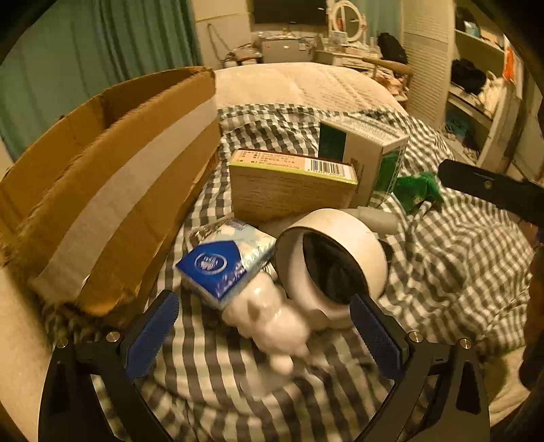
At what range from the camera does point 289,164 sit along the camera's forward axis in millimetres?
163

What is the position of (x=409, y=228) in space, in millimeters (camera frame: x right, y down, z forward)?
(169, -4, 200)

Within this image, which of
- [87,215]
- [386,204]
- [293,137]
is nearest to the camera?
[87,215]

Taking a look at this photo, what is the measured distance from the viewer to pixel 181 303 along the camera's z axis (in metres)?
0.175

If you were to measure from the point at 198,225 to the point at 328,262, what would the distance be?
0.473ft

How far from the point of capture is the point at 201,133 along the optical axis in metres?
0.204

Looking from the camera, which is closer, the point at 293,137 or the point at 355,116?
the point at 355,116

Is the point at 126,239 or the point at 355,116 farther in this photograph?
the point at 355,116

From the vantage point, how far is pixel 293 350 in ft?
0.428

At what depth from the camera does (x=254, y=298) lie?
128mm

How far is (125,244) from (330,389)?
0.181 m

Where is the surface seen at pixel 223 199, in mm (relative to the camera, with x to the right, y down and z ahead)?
(-47, -38, 241)

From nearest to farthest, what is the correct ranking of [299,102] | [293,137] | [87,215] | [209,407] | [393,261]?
[87,215]
[209,407]
[393,261]
[293,137]
[299,102]

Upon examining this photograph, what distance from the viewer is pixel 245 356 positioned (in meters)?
0.140

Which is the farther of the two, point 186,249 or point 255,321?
point 186,249

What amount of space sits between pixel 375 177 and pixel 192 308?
0.678ft

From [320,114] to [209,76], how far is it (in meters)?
0.221

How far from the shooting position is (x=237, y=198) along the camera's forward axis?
0.190m

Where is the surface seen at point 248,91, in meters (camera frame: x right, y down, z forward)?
(-0.033, -0.294, 0.365)

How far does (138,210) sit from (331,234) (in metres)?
0.130

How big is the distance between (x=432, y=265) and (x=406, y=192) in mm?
105

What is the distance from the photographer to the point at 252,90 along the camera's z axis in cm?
36.8

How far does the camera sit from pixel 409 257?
0.178m
